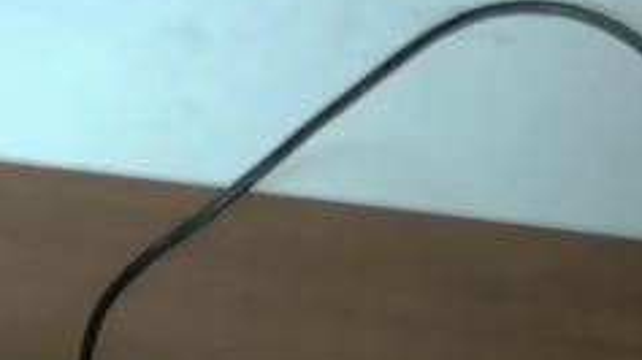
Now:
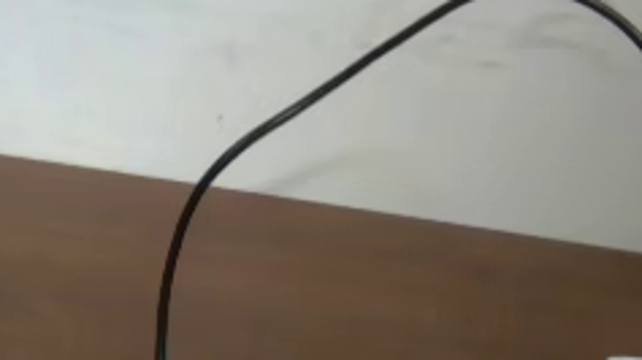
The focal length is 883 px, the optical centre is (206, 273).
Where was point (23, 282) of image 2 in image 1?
out of view
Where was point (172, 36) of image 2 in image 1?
[123, 19]
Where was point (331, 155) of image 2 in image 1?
[320, 147]
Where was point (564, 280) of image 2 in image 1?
[591, 294]
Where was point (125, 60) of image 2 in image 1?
[74, 48]
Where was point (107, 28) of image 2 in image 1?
[48, 12]
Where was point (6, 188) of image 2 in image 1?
out of view
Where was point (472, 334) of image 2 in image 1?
out of view
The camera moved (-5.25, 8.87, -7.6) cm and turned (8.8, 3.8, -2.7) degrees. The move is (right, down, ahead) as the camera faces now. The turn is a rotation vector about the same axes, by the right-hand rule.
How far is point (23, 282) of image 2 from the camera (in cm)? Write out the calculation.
Match in image 1: out of view, so can't triangulate
Estimated depth: about 48.7 cm
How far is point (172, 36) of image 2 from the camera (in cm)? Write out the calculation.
Match in image 1: (123, 19)
Lens distortion: small
With the camera's turn undone = (123, 19) rotated by (-8.8, -3.8, 2.7) degrees = (76, 154)
Disparity in y = 154 - 36 = 118 px
Pixels from centre = 154 - 273 = -119 px
Depth = (focal length * move down - pixels from centre * move ahead) / disparity = (883 * 8.87 - (-119) * (-7.6)) / 118 = (7832.21 - 904.4) / 118 = 6927.81 / 118 = 58.7 cm
